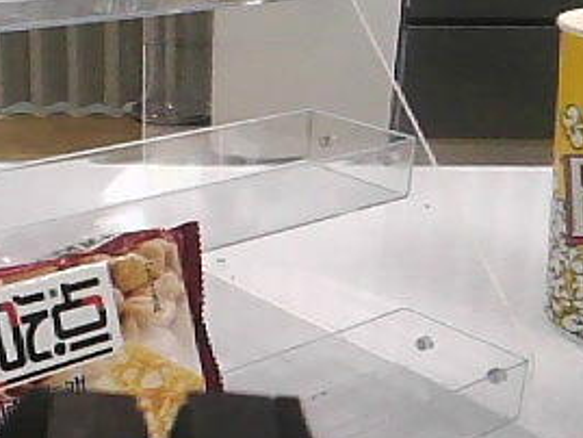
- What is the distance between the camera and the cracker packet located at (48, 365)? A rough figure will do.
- around 37 cm
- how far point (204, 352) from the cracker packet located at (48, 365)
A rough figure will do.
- around 7 cm
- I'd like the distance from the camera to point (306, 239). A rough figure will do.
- around 78 cm
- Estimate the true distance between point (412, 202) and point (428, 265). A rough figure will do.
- around 13 cm
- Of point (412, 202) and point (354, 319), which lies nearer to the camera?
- point (354, 319)
